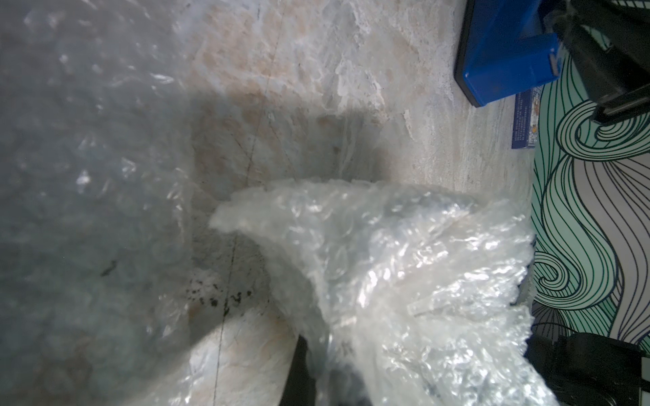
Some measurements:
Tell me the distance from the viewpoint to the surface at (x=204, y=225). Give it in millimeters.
About 95 millimeters
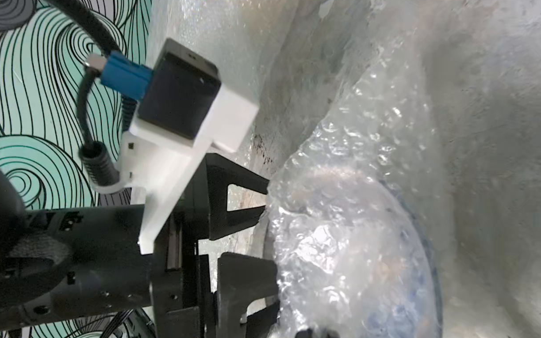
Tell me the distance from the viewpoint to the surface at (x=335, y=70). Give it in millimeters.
About 240 millimeters
